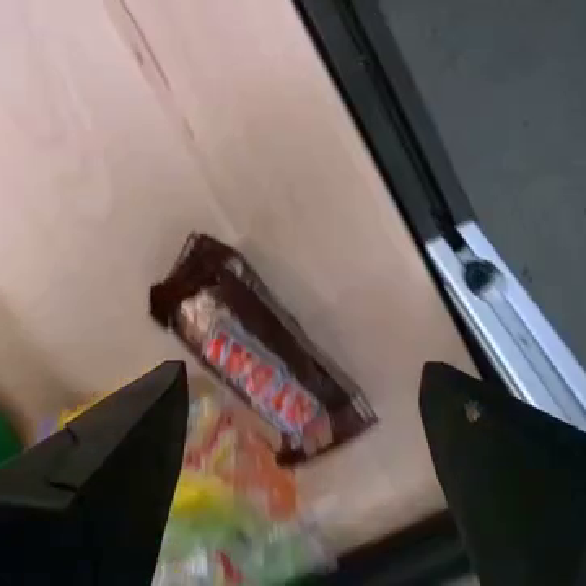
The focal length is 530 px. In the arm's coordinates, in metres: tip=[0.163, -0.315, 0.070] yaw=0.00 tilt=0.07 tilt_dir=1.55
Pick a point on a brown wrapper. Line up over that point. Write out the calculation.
Brown wrapper: at (214, 303)
Going straight down, the gripper lands at: (290, 286)
Offset right in the image ≈ -0.027 m
Offset up in the image ≈ -0.002 m
Image right, in the arm's axes = (cos(yaw), sin(yaw)) = (cos(0.00), sin(0.00)) = (1.000, 0.000)
Image up, in the arm's axes = (-sin(yaw), cos(yaw)) = (0.000, 1.000)
Move = offset right × image right + offset up × image up = -0.027 × (1.000, 0.000) + (-0.002) × (0.000, 1.000) = (-0.027, -0.002) m
Target = tip + move = (0.163, -0.315) + (-0.027, -0.002) = (0.136, -0.317) m
Distance to move = √((-0.027)² + (-0.002)²) = 0.027 m
Lined up already (within 0.02 m)? 0.027 ≥ 0.02, so no
